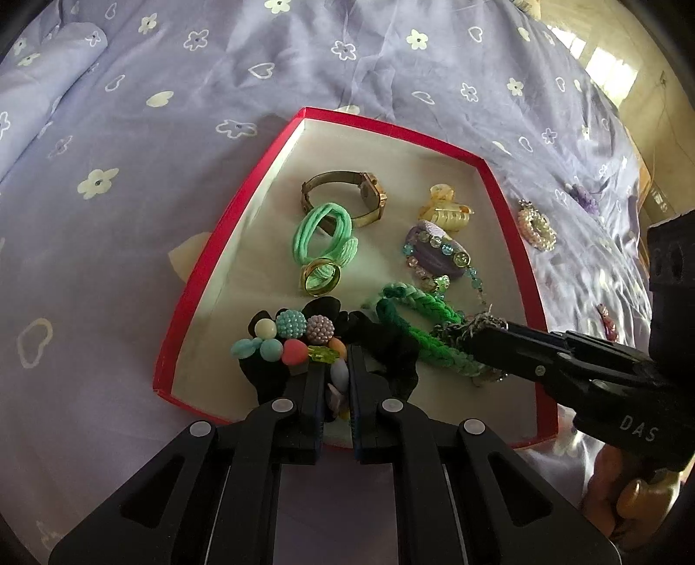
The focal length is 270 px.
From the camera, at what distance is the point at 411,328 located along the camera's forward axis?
144 millimetres

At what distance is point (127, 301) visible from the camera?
121 millimetres

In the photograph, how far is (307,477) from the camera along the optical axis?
0.099m

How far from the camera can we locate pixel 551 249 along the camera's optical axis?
0.762 feet

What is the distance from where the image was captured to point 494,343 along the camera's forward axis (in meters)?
0.111

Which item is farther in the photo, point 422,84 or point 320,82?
point 422,84

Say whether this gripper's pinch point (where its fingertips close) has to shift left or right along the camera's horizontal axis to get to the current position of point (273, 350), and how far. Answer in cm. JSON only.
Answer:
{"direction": "left", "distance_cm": 2.6}

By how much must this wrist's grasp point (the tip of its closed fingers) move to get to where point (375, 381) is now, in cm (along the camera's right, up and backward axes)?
(1.5, 0.1, 3.8)

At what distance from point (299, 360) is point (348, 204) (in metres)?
0.134

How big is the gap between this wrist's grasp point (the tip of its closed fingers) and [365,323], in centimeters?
2.3

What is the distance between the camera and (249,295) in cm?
14.4

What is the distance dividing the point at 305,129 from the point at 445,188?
0.156 m

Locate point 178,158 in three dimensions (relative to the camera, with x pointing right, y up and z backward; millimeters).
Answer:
(-134, 109, -183)

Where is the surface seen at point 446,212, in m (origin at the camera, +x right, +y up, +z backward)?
(0.084, 0.056, -0.187)

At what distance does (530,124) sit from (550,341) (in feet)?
1.883

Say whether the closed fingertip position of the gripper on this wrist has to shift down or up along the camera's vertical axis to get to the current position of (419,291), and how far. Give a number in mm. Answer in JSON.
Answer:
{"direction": "up", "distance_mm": 32}

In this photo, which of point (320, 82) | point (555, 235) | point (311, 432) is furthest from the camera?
point (320, 82)

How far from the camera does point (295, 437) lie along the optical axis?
7.0 centimetres

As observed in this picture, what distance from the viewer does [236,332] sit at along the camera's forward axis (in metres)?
0.132

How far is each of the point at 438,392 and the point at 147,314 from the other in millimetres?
167

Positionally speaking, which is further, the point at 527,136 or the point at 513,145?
the point at 527,136

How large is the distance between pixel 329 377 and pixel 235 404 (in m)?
0.049

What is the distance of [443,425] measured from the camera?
0.072 metres

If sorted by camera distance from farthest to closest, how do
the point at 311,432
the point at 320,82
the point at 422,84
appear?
the point at 422,84, the point at 320,82, the point at 311,432

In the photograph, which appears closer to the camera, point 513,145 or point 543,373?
point 543,373

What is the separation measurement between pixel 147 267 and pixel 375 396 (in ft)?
0.477

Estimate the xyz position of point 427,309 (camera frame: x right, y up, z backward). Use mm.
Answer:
(55, -13, -153)
